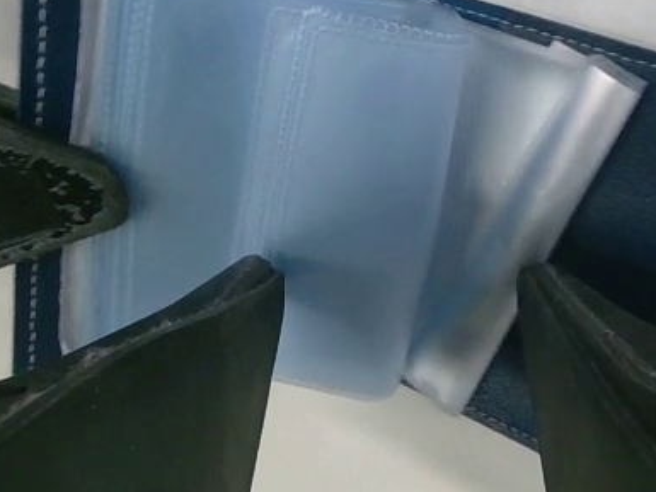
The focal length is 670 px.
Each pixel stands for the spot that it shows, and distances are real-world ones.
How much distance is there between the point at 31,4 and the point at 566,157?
10.8cm

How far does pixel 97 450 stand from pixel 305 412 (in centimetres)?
15.4

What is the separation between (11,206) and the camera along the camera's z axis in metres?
0.134

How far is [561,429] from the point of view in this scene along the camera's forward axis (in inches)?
4.36

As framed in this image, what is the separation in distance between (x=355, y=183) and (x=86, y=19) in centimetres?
5.9

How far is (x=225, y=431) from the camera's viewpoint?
112 millimetres

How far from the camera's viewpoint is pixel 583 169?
0.455 ft

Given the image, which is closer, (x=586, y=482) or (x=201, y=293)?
(x=586, y=482)

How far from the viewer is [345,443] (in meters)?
0.216

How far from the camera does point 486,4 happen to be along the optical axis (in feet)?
0.491

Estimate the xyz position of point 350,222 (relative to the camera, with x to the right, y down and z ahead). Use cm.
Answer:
(0.5, -0.5, 14.3)

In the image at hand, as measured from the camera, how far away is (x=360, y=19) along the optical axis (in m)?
0.124

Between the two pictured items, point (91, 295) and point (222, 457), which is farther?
point (91, 295)

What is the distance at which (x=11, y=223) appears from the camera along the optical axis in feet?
0.444

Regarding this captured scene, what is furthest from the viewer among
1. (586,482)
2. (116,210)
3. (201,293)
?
(116,210)

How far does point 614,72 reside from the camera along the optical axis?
133 mm

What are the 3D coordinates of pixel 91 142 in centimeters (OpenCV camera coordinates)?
(-4.6, -2.1, 13.9)

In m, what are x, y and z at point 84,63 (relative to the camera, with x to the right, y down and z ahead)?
(-0.045, -0.034, 0.130)

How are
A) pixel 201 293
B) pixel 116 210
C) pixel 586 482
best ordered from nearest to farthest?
1. pixel 586 482
2. pixel 201 293
3. pixel 116 210

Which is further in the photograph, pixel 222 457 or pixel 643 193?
pixel 643 193

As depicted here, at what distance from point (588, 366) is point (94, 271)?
10.7cm

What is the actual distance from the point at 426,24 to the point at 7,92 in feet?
0.277

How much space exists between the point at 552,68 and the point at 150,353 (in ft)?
0.322
